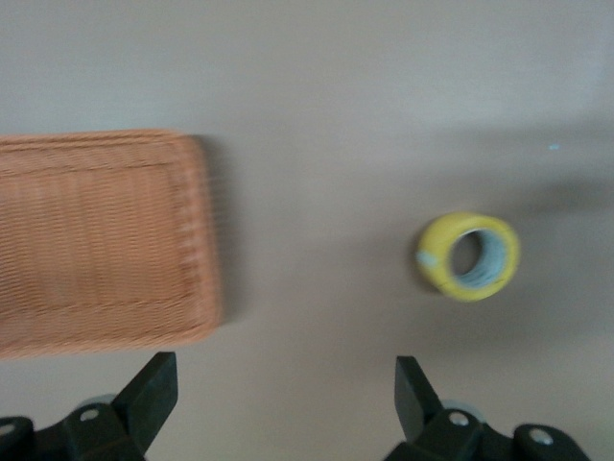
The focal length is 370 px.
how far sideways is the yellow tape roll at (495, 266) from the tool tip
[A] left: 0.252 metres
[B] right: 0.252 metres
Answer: B
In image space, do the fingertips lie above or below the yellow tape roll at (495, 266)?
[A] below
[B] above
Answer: A
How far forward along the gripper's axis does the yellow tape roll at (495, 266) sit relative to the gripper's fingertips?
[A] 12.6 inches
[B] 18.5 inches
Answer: A
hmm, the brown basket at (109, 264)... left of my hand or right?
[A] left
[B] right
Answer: A
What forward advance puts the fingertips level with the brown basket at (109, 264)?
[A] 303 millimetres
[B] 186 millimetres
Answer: A
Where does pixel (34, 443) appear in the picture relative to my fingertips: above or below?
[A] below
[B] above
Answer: A
